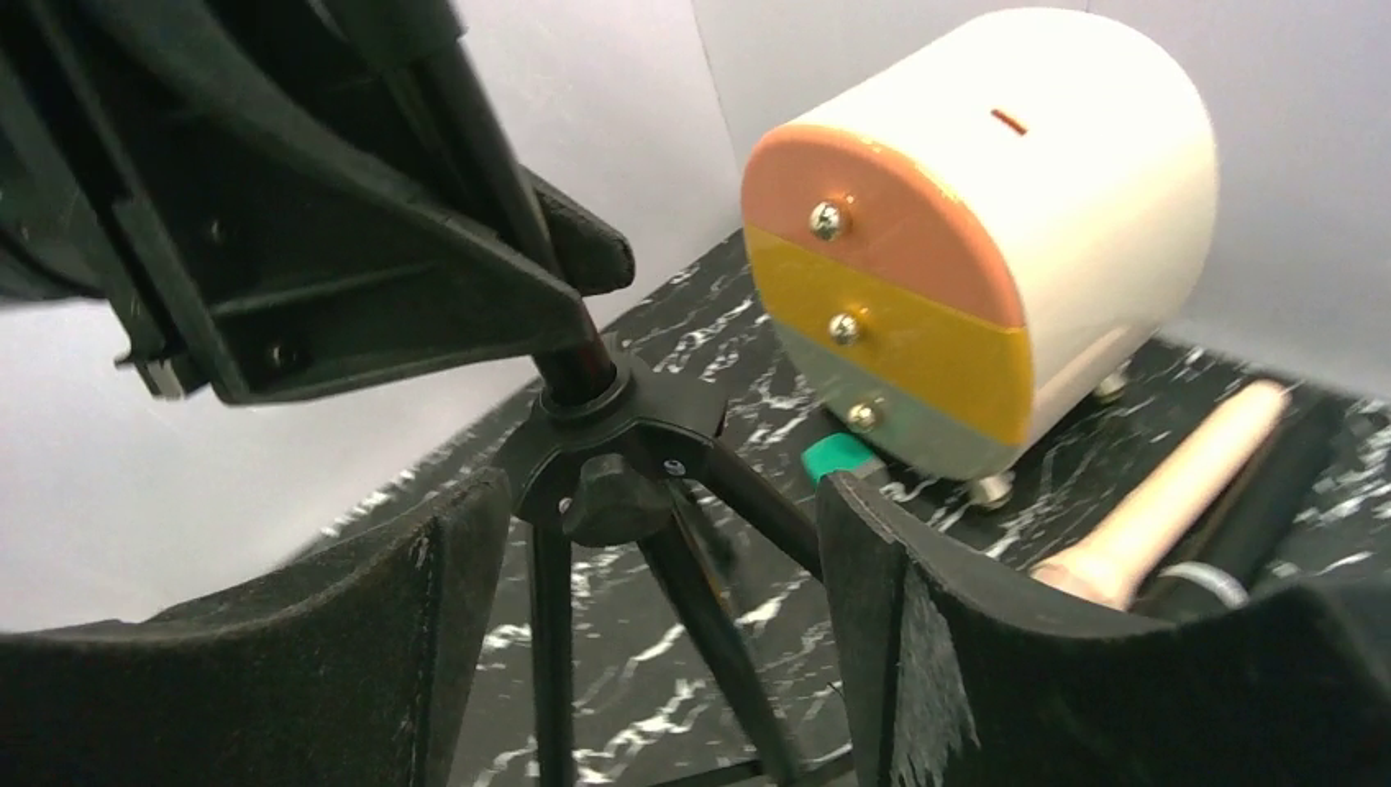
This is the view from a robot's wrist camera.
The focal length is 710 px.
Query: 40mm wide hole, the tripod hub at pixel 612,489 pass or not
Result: Yes
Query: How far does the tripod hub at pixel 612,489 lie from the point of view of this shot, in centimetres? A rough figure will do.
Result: Approximately 17cm
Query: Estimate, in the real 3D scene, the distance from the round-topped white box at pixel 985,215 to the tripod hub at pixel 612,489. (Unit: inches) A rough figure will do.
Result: Approximately 9in
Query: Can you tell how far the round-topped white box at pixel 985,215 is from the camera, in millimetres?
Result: Approximately 322mm
